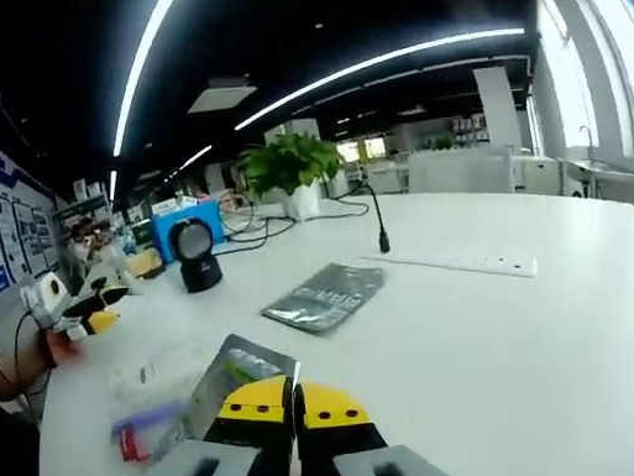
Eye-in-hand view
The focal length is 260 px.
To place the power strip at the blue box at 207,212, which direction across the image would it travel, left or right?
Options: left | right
left
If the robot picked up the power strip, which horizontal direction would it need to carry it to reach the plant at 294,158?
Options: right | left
left
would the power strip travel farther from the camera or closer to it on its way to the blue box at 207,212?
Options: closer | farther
farther
